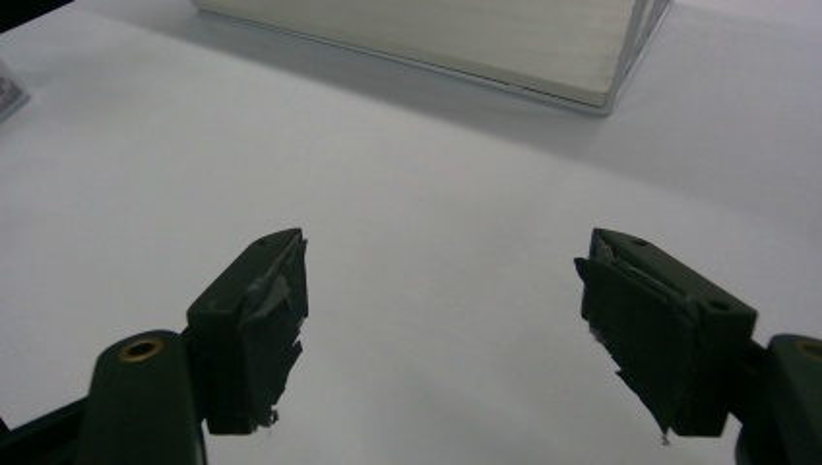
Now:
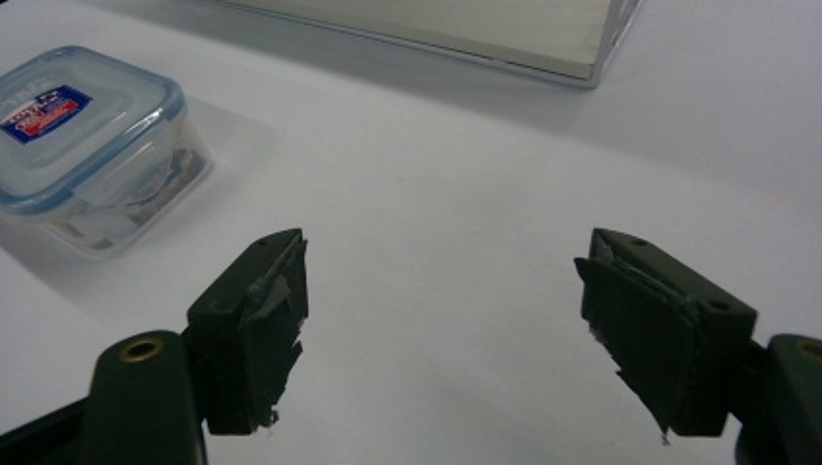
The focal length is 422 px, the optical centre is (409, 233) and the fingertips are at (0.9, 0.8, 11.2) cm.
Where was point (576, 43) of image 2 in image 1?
[591, 72]
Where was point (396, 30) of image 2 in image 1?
[418, 54]
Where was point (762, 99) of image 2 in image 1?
[770, 131]
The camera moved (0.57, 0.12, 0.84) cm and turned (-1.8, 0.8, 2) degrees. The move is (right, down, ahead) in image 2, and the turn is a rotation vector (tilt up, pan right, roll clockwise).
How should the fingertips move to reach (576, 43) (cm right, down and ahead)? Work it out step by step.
Same point in image 1: (591, 72)
Lens distortion: small
Without the rotation = (591, 72) rotated by (1.8, -0.8, -2) degrees = (580, 51)
Shift in y = 51 - 43 = 8 px, too small to triangulate
Depth: about 23.7 cm
Right of the camera: about 9.5 cm
Down from the camera: about -10.8 cm
From the fingertips = (right, down, depth) - fingertips = (9.5, -10.8, 23.7) - (0.9, 0.8, 11.2) = (8.6, -11.6, 12.5) cm
Would closing now pinch that exact spot? no
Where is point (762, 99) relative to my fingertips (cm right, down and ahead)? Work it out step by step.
Same point in image 1: (770, 131)
Lens distortion: small
Without the rotation = (770, 131) rotated by (1.8, -0.8, -2) degrees = (759, 106)
Shift in y = 106 - 99 = 7 px, too small to triangulate
Depth: about 21.3 cm
Right of the camera: about 18.0 cm
Down from the camera: about -6.8 cm
From the fingertips = (right, down, depth) - fingertips = (18.0, -6.8, 21.3) - (0.9, 0.8, 11.2) = (17.1, -7.6, 10.1) cm
Would closing now pinch that exact spot? no
